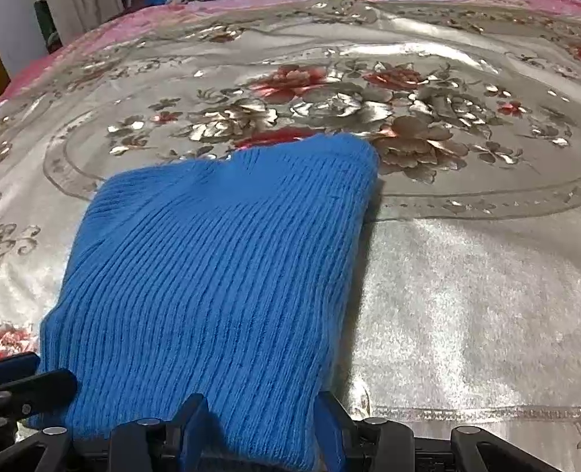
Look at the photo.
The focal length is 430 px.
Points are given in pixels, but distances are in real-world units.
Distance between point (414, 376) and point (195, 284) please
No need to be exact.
5 inches.
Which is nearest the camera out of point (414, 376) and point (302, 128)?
Point (414, 376).
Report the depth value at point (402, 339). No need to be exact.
9 inches.
